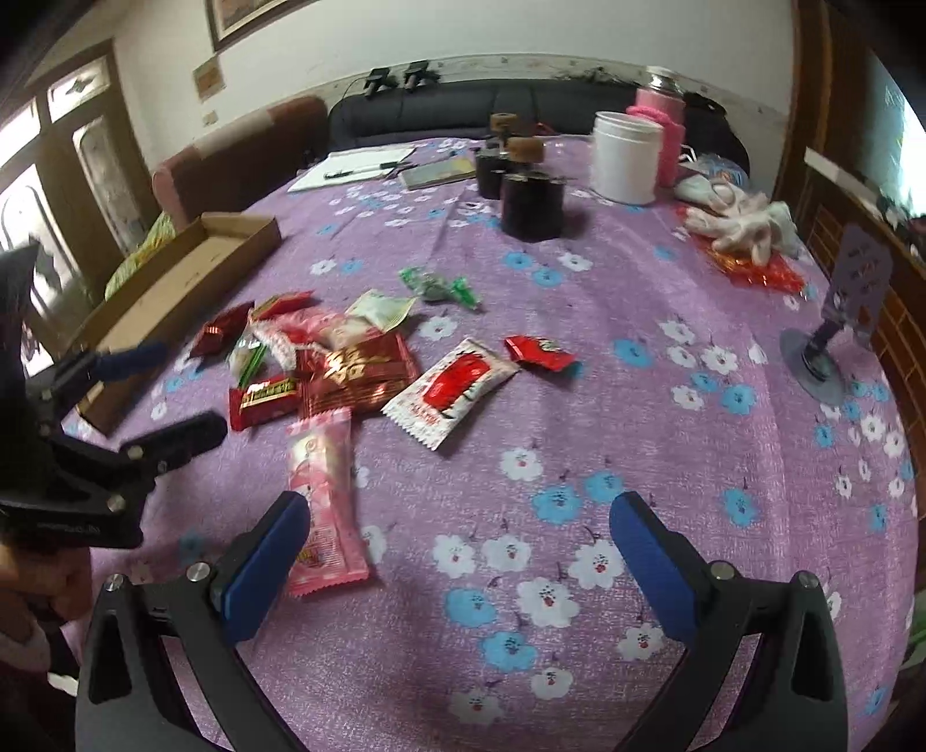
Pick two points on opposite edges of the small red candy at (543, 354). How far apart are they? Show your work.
Physical span ~ 4.2 cm
Edges: (504, 346), (575, 361)
Span in pixels = sqrt((575 - 504)**2 + (361 - 346)**2) = 73 px
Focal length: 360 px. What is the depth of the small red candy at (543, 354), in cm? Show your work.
Distance = focal length * physical span / span in pixels = 360 * 4.2 / 73 = 20.7 cm
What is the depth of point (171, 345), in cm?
26.2
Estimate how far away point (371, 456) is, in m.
0.183
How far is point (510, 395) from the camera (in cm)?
19.8
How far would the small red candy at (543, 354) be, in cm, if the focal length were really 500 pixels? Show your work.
Distance = focal length * physical span / span in pixels = 500 * 4.2 / 73 = 28.8 cm
